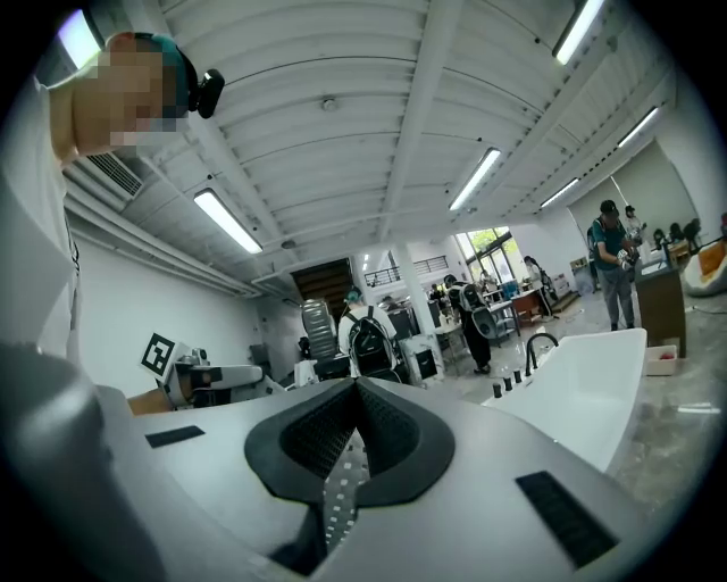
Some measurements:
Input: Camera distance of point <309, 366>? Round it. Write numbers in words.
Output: two hundred sixty-nine centimetres
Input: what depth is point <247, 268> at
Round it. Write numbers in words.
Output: three hundred seven centimetres
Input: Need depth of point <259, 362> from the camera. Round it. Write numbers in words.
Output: three hundred twenty-eight centimetres
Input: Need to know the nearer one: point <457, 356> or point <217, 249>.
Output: point <217, 249>
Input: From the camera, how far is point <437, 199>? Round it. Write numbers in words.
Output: two hundred sixty-seven centimetres
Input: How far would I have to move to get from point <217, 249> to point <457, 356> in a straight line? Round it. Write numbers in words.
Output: four hundred forty-six centimetres
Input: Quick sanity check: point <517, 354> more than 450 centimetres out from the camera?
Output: no
